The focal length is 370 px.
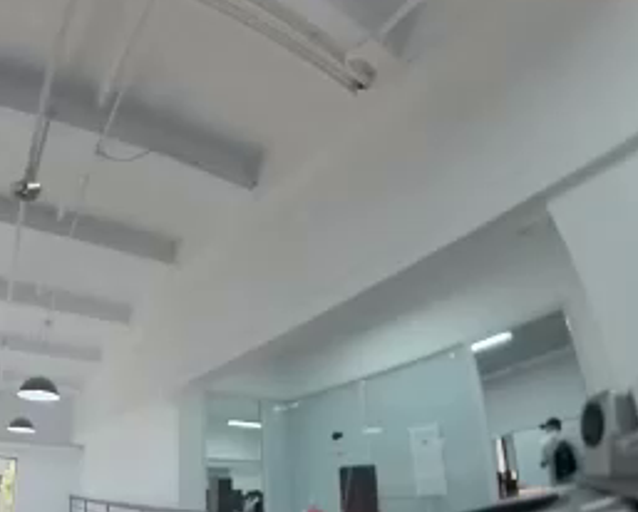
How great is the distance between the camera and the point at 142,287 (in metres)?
4.363

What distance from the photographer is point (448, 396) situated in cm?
362.6

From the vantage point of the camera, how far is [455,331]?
3.511 metres

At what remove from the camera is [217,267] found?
3493 mm

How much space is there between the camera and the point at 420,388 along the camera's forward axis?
3.823m

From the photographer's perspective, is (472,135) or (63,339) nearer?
(472,135)

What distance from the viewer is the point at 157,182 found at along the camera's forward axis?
318.9cm

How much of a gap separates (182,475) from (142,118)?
345.0 cm

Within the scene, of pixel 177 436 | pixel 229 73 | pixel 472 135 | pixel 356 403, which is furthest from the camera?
pixel 356 403

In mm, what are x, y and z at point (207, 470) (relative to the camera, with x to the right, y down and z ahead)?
(-1091, 2345, 3550)

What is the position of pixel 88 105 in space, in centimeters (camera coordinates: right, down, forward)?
(-147.4, -114.6, 229.3)

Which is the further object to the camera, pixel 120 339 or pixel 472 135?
pixel 120 339

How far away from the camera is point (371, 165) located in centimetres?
252.3

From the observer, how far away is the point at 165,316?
3.978 meters

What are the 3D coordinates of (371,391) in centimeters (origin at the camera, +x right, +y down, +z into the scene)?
(63.2, 144.7, 415.9)

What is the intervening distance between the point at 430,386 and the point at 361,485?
84.62 inches

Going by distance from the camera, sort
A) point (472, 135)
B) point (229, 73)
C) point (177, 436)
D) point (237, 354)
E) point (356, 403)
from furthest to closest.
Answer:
point (356, 403)
point (177, 436)
point (237, 354)
point (229, 73)
point (472, 135)

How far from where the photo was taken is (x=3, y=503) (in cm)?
317.1

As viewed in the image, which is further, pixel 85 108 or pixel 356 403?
pixel 356 403

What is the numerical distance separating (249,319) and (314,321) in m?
0.615

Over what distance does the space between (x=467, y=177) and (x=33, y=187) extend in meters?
2.337

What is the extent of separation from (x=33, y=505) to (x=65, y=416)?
1.546 metres

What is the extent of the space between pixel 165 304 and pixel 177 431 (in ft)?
4.887
